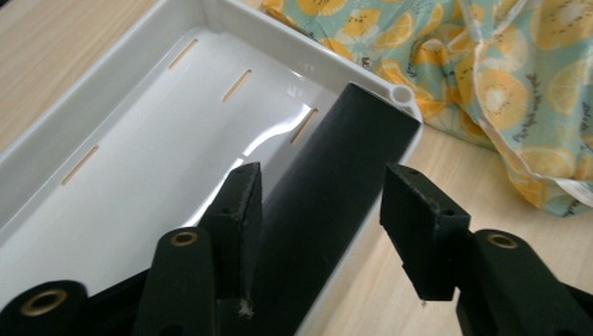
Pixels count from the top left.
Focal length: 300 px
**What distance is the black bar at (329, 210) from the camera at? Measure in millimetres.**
173 mm from the camera.

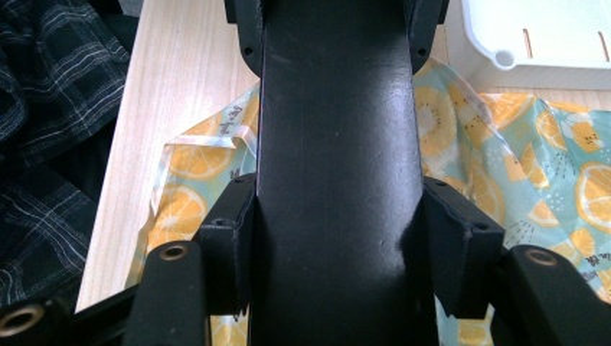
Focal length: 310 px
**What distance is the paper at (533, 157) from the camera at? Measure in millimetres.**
193 mm from the camera.

